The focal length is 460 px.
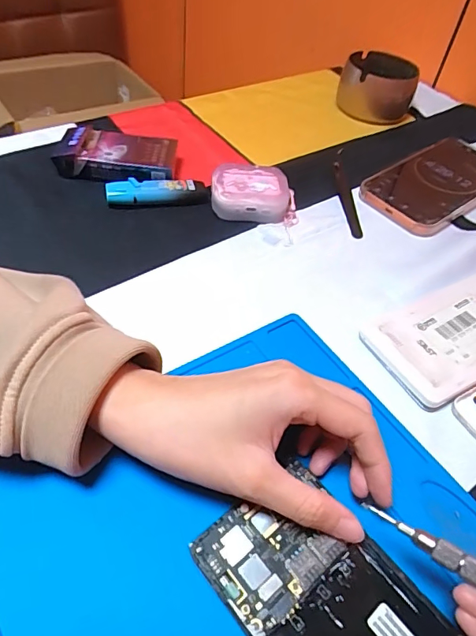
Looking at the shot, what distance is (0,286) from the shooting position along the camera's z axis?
25.0cm

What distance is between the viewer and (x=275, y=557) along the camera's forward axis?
8.51 inches

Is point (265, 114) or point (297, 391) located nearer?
point (297, 391)

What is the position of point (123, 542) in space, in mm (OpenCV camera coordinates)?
(-55, 108, 222)

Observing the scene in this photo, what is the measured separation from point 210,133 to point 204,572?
404 millimetres

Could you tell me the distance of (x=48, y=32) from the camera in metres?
1.119

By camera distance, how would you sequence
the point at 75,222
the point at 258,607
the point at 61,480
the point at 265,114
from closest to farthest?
the point at 258,607, the point at 61,480, the point at 75,222, the point at 265,114

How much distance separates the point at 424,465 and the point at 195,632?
0.484 feet

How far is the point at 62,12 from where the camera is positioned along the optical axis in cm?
108.6

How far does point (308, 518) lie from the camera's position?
0.690 feet

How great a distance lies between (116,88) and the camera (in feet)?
3.426

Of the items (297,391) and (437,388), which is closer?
(297,391)

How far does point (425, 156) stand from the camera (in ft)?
1.534

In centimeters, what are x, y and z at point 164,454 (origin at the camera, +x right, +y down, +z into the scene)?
(-3.4, 6.2, 21.0)

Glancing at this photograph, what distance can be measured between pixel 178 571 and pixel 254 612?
1.52 inches

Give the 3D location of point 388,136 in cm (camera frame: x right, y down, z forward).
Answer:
(17.5, -21.0, 53.5)

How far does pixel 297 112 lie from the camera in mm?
553

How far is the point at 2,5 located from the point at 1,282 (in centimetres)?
112.5

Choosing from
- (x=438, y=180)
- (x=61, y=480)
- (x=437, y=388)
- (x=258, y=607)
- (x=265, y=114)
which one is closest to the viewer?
(x=258, y=607)

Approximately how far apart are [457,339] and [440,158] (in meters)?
0.243

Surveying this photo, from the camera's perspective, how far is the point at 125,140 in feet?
1.377

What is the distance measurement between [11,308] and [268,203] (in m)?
0.221

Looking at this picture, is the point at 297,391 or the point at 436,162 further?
the point at 436,162
